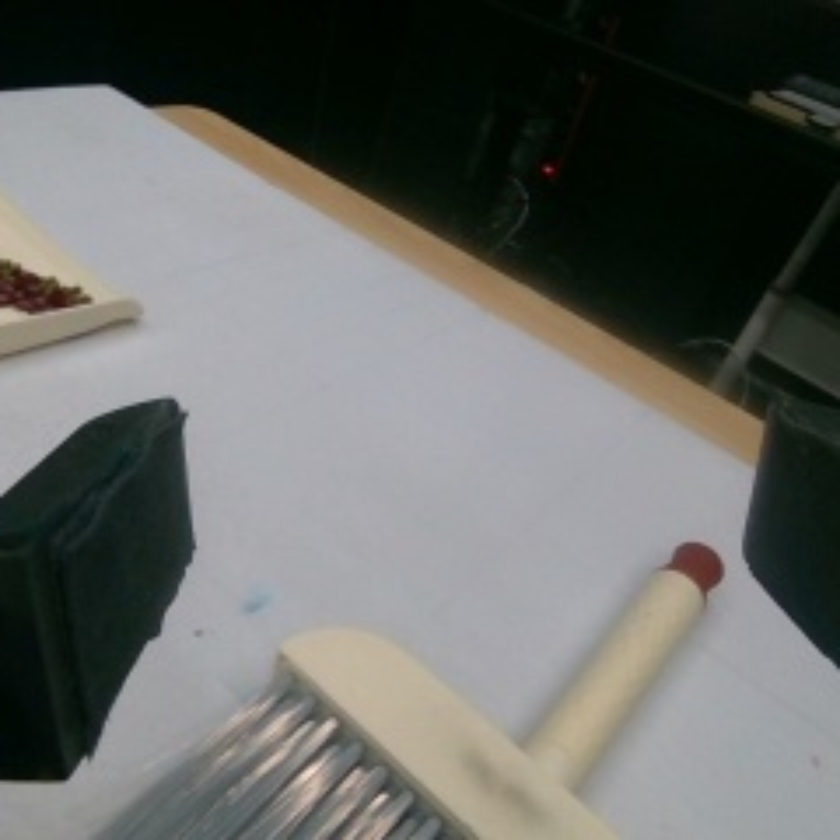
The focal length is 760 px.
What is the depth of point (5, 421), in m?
0.303
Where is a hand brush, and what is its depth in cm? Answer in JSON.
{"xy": [362, 754], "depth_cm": 21.2}
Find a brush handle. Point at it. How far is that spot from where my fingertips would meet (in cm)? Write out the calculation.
Where the fingertips would meet: at (468, 464), depth ≈ 11.2 cm
Brush handle: at (565, 743), depth ≈ 23.1 cm
Ahead = object depth - fingertip depth = 23.1 - 11.2 = 11.9 cm
Right of the fingertips ≈ 3.9 cm
Down from the fingertips ≈ 9.2 cm
Straight-line distance = √(ahead² + right² + down²) = √(11.9² + 3.9² + 9.2²) = 15.5 cm
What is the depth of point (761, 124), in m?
0.998
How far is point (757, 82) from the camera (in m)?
1.667
